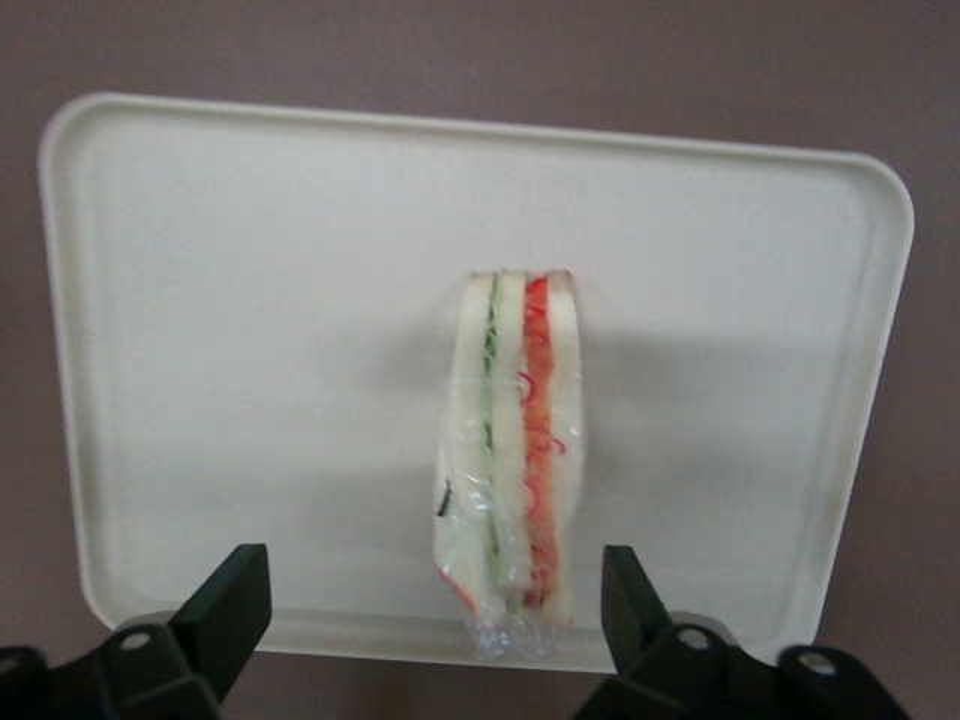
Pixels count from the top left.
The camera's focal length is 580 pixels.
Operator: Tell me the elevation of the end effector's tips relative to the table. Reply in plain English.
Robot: I'd estimate 123mm.
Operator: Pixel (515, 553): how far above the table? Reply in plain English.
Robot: Its height is 60mm.
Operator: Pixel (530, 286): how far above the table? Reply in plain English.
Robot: Its height is 18mm.
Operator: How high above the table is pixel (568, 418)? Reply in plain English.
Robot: Its height is 46mm.
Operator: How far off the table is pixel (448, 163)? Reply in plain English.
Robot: Its height is 0mm.
